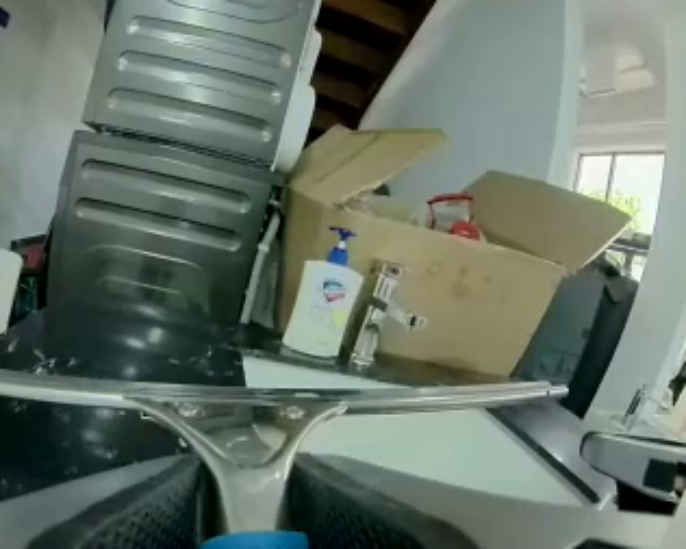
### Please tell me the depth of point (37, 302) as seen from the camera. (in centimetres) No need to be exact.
approx. 66 centimetres

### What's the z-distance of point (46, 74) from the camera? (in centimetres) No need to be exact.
approx. 181 centimetres

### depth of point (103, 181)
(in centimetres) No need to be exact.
approx. 63 centimetres

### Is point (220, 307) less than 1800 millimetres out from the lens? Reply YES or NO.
YES

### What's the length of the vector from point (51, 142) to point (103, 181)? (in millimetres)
approx. 2715 millimetres

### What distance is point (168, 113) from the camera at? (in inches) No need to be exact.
approx. 26 inches

